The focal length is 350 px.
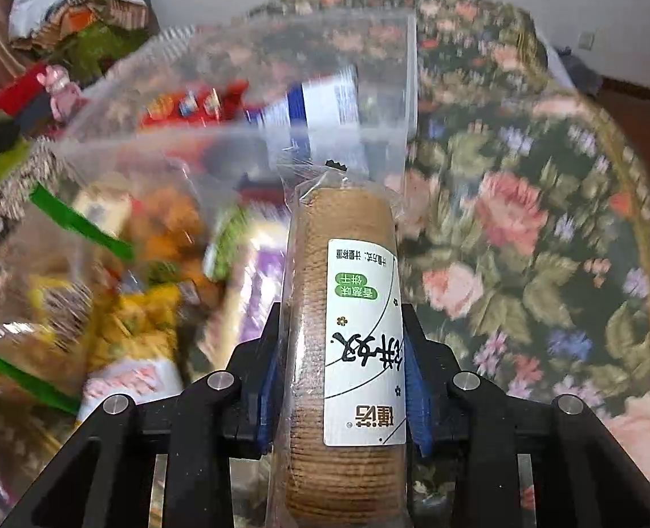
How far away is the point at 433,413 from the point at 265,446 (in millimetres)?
39

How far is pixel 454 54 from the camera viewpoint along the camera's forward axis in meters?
0.45

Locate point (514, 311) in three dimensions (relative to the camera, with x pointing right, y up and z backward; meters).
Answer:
(0.100, -0.027, -0.169)

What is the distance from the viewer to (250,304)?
0.523 ft

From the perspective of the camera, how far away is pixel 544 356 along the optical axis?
0.15m

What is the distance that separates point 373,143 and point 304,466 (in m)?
0.14

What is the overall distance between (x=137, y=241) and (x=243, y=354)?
0.12 m

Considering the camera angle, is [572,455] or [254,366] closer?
[572,455]

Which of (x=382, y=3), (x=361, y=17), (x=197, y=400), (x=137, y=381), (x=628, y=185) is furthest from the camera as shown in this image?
(x=382, y=3)

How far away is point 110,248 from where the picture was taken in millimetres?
167

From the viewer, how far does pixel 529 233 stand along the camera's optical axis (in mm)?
192

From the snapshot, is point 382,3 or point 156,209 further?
point 382,3

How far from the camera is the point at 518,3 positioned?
1.07 meters

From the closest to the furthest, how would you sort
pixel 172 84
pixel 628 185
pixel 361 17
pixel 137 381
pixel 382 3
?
pixel 137 381 → pixel 628 185 → pixel 361 17 → pixel 172 84 → pixel 382 3

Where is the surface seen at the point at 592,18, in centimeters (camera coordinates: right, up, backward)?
(125.9, 111.8, -98.3)

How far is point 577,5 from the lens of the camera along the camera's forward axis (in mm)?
962

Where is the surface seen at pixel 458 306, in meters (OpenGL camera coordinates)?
(0.070, -0.023, -0.176)

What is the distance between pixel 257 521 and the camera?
12.4 centimetres

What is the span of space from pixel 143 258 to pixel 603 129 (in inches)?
13.58

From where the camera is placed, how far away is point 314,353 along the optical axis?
0.302ft

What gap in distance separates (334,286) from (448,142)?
18.1cm

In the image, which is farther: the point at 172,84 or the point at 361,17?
the point at 172,84
